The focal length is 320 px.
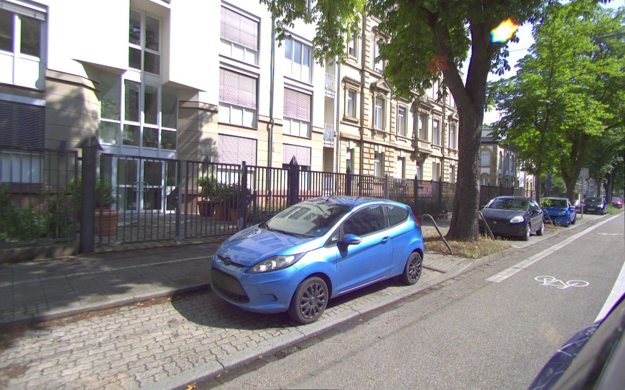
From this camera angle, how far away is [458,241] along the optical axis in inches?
333

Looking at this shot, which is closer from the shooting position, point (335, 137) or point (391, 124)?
point (335, 137)

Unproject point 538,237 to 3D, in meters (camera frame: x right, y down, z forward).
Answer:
(8.29, 1.61, 11.66)

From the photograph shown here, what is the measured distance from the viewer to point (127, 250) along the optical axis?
674 centimetres

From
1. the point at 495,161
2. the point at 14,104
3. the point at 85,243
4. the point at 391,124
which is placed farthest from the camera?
the point at 495,161

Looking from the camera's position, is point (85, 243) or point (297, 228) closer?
point (297, 228)

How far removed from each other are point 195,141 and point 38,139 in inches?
207

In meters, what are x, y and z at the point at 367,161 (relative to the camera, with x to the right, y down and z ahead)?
(4.04, -1.97, 22.04)

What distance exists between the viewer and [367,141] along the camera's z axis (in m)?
22.1

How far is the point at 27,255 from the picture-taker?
572 centimetres

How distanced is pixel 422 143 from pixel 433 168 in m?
4.94

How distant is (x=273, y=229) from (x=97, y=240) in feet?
17.6

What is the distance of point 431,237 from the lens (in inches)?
358

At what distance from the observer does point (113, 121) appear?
12359 millimetres

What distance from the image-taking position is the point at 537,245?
10133mm

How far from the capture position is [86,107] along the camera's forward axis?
37.4 feet

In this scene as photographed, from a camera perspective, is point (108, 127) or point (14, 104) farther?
point (108, 127)

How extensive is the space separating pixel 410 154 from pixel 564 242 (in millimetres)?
16270

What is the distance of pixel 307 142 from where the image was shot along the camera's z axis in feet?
60.7

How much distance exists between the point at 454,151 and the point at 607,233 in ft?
63.4

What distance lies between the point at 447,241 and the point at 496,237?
2.38 m

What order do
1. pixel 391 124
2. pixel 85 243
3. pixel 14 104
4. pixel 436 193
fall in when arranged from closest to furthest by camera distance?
pixel 85 243 → pixel 14 104 → pixel 436 193 → pixel 391 124

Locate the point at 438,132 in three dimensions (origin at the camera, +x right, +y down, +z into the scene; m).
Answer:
(12.12, -5.25, 30.05)
